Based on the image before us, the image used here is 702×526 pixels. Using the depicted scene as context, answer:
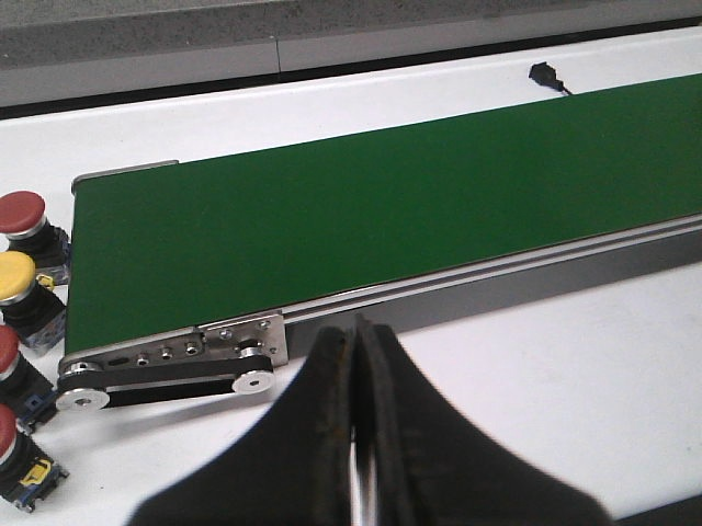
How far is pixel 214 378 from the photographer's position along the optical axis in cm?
33.0

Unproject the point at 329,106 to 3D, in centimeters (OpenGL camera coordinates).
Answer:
(-2.4, 14.1, -57.4)

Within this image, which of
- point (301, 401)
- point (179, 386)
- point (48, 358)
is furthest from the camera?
point (48, 358)

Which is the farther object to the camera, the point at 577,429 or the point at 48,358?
the point at 48,358

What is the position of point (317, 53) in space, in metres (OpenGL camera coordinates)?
(-0.037, 0.202, -0.586)

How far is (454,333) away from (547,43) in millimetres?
424

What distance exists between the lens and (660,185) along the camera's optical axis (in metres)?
0.41

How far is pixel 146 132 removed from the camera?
543 millimetres

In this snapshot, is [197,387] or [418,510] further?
[197,387]

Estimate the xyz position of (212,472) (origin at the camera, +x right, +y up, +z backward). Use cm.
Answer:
(-1.7, -2.8, -6.6)

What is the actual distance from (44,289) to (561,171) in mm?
386

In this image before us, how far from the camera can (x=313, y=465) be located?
2.63 inches

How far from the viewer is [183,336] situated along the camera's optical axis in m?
0.33

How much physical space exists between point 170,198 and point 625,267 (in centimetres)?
35.2

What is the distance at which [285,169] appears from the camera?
416 mm

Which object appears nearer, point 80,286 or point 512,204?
point 80,286

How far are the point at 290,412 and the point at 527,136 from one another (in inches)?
15.98

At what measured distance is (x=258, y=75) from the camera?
592 mm

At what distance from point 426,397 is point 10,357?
309mm

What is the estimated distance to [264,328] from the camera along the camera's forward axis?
0.34 metres

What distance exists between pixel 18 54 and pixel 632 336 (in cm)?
58.7

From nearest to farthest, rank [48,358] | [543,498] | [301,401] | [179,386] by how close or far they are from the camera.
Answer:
[543,498], [301,401], [179,386], [48,358]

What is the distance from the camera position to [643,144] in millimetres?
436
